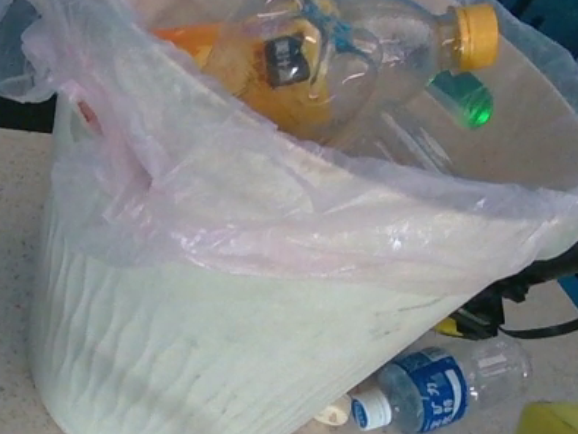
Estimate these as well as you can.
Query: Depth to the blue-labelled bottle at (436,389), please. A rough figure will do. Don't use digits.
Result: Forty-eight centimetres.
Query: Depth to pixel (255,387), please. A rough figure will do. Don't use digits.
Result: Twenty-seven centimetres.
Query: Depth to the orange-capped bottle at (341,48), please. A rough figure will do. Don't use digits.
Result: Twenty-six centimetres.
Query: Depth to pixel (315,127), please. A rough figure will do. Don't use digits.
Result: Twenty-seven centimetres.
